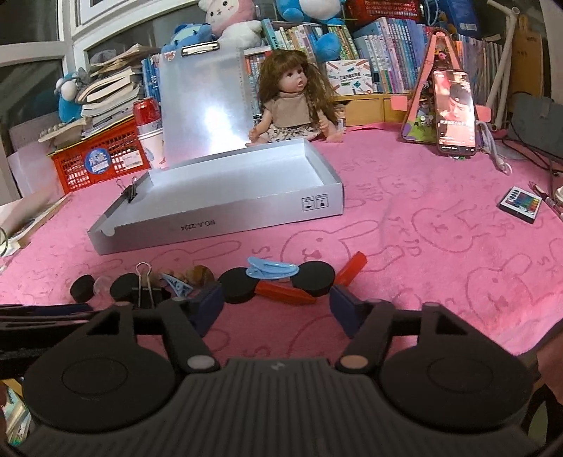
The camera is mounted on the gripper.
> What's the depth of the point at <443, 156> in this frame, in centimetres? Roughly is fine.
About 39 cm
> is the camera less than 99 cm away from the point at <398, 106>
Yep
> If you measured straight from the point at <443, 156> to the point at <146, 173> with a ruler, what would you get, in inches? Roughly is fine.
About 21 in
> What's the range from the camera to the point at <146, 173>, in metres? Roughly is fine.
About 0.44 m
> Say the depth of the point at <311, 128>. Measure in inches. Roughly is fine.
About 22 in
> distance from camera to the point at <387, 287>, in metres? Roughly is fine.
About 0.17 m
